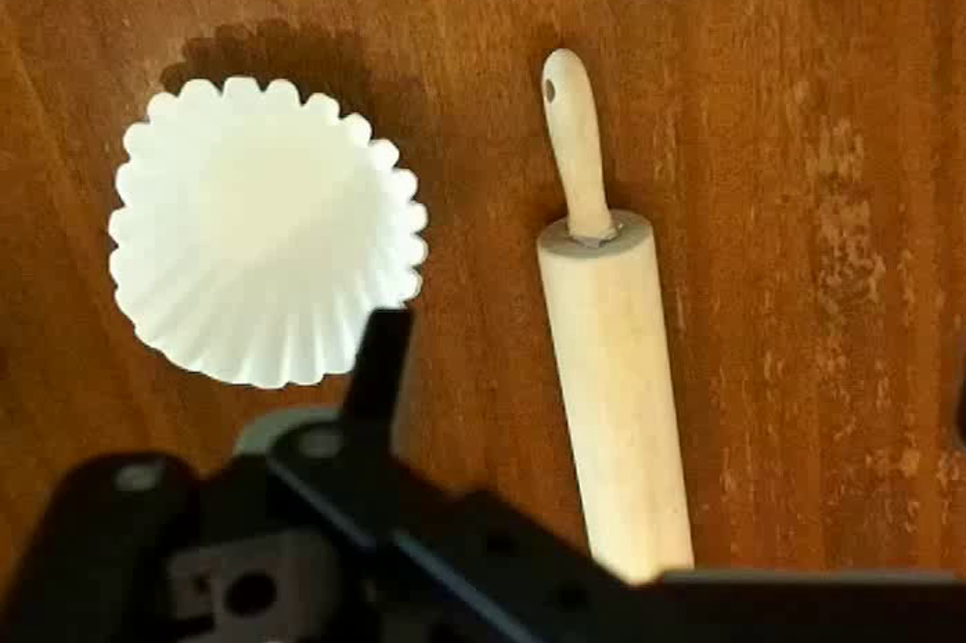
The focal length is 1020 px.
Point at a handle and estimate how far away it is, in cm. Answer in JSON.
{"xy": [570, 109], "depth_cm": 46.5}
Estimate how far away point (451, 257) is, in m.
0.529
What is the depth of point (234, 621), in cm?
11.5
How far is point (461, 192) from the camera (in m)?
0.515
